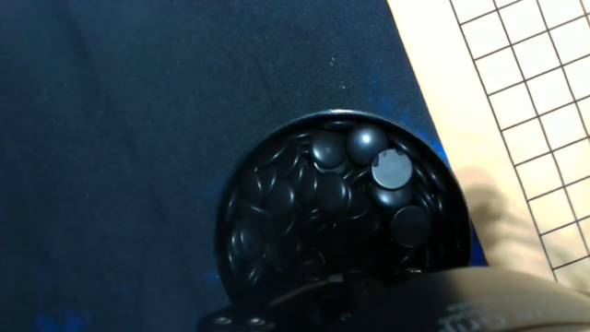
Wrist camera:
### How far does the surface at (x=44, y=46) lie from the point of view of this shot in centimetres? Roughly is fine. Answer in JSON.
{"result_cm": 26}

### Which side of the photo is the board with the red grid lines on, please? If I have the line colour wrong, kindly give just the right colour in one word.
Black

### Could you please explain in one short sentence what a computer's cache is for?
A cache keeps frequently used data close at hand so that it can be reached faster.

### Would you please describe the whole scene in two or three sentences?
A round, dark container full of smooth, dark, disc-shaped pieces sits on a dark blue surface. To the right is part of a pale board marked with a grid, with a shadow falling across it. A dark, rounded object with some lettering on it, probably part of the gripper, covers the bottom edge of the view.

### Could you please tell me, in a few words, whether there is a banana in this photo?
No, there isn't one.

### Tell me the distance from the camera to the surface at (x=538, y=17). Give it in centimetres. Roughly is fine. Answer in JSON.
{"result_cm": 25}

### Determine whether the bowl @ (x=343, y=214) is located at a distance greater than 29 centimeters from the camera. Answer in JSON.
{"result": false}

